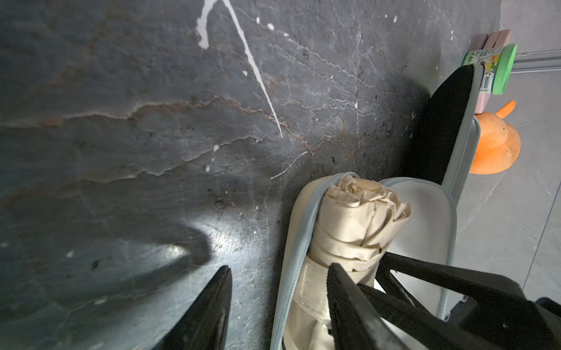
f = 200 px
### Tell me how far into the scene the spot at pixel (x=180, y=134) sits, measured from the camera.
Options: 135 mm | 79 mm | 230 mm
79 mm

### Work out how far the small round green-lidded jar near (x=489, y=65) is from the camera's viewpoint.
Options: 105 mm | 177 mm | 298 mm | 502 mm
298 mm

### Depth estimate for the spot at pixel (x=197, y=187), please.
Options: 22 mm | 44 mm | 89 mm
89 mm

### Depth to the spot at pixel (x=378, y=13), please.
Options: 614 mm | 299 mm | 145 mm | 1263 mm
145 mm

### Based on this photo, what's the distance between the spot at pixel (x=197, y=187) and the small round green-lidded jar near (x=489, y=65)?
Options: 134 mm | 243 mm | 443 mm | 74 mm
443 mm

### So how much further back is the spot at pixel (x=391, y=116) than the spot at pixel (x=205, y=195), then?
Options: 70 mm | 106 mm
106 mm

